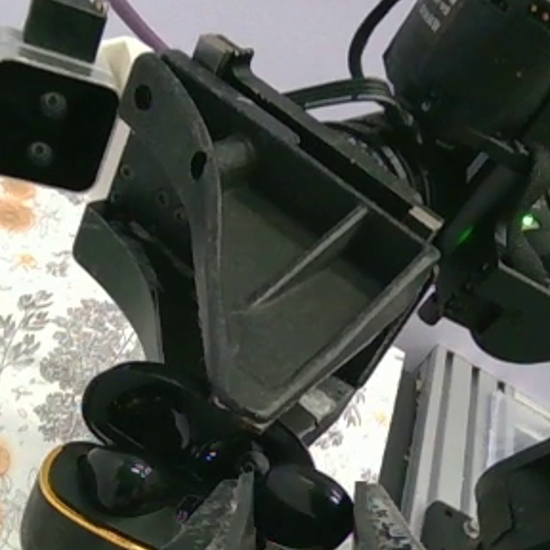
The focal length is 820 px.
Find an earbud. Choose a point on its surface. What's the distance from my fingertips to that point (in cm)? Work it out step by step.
Where the fingertips would meet: at (299, 502), depth: about 14.9 cm
Earbud: at (130, 489), depth: about 16.0 cm
Forward = object depth - fingertip depth = 16.0 - 14.9 = 1.1 cm
Right of the fingertips: about -3.3 cm
Down from the fingertips: about -0.1 cm
Straight-line distance = sqrt(forward^2 + right^2 + down^2) = sqrt(1.1^2 + (-3.3)^2 + (-0.1)^2) = 3.5 cm
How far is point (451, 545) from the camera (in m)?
0.595
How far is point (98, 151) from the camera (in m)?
0.276
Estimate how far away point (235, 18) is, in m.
0.652
